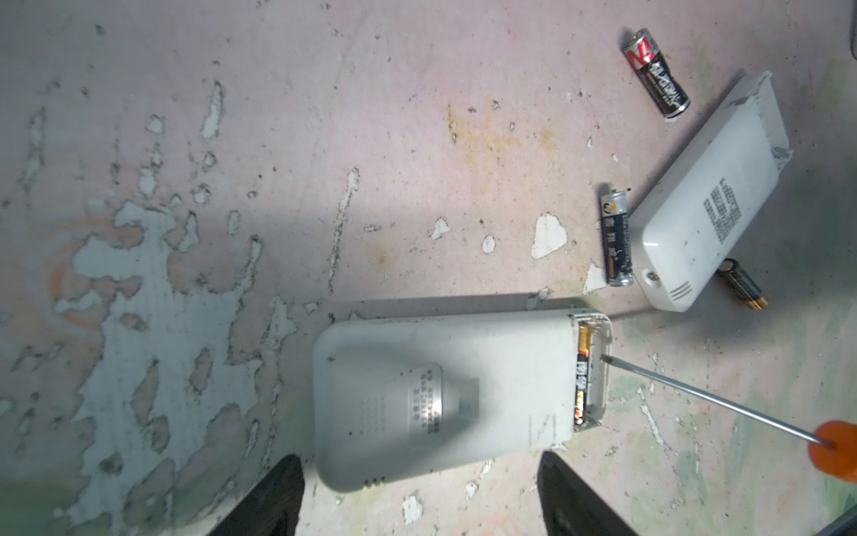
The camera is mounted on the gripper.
The horizontal and vertical correction to target the small white remote control @ (440, 394) is 0.009 metres to the right and 0.009 metres up.
In the pointing direction, the distance still to close between the jaws and the batteries @ (583, 380) is 0.043 metres.
The fingertips would draw even with the small white remote control @ (440, 394) after a forward move of 0.020 metres.
To line up with the batteries @ (583, 380), the gripper must shift right.
